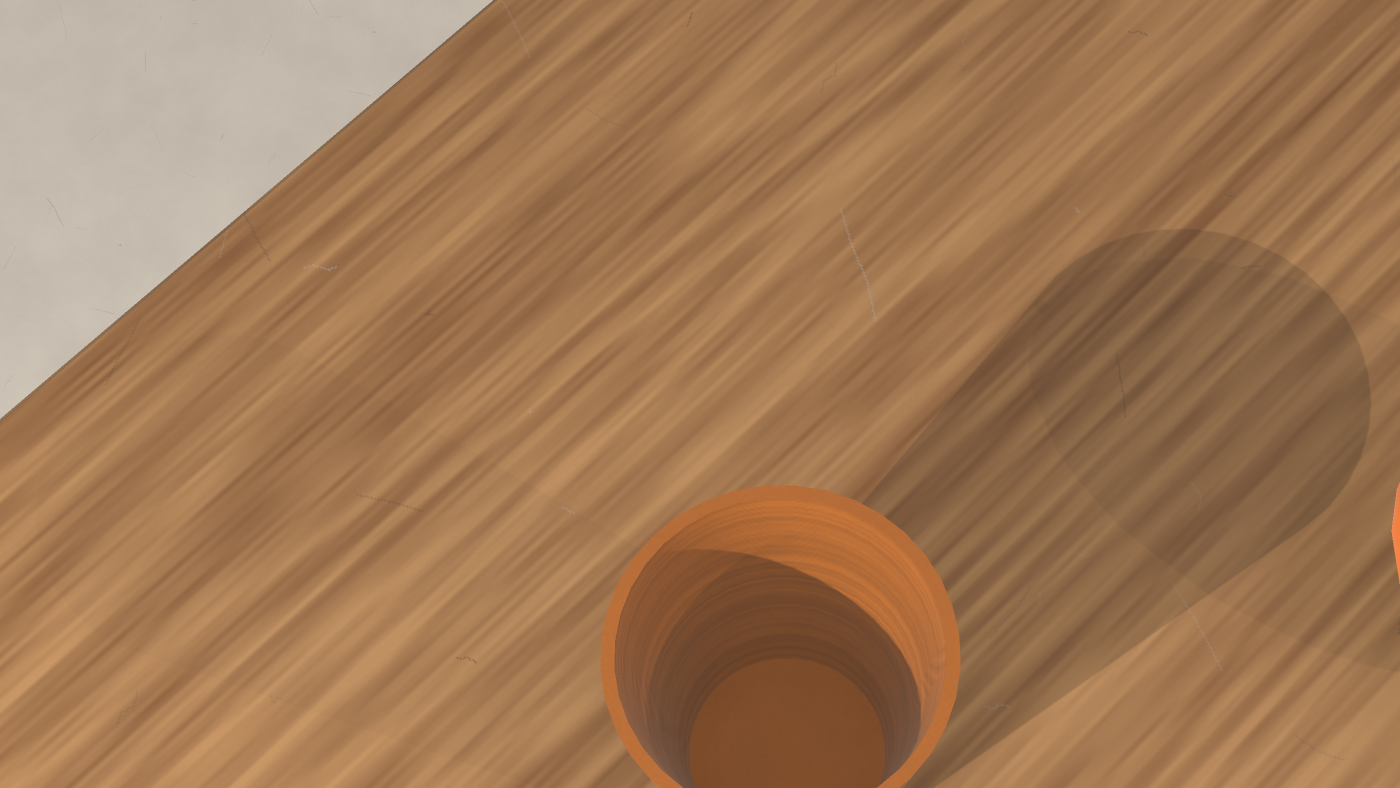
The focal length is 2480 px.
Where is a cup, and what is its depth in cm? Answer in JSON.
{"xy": [780, 646], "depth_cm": 60.4}
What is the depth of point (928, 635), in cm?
54.0
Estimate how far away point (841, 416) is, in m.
0.639
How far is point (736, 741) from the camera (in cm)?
60.3
